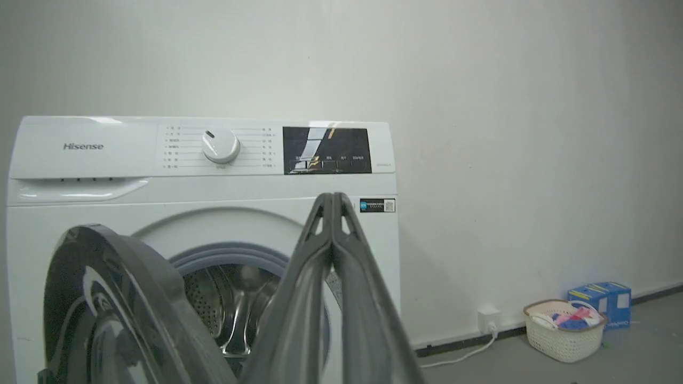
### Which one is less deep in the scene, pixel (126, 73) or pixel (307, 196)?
Pixel (307, 196) is the nearer one.

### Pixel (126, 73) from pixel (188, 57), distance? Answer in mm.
It's about 219mm.

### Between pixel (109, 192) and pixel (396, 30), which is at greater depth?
Pixel (396, 30), it's more distant.

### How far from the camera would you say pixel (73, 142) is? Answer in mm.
Roughly 365mm.

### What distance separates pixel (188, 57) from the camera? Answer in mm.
The camera is 930mm from pixel (188, 57).

